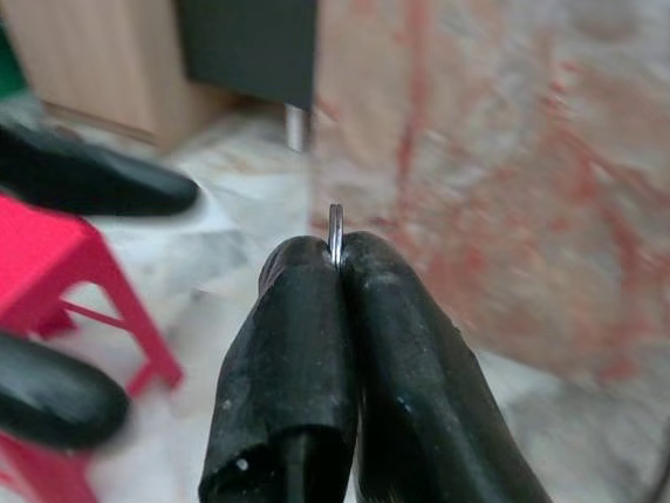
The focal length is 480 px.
Say the depth of the spot at (596, 33).
about 18.6 inches
the depth at the spot at (435, 223)?
about 26.4 inches
Kindly provide the distance between the spot at (506, 69) and the spot at (583, 24).
about 3.2 inches
Find the distance between the spot at (583, 24) and the camera.
about 18.6 inches
What's the camera depth reading for the spot at (448, 265)?
about 27.7 inches
The spot at (637, 368) or the spot at (148, 215), which one's closer?
the spot at (148, 215)
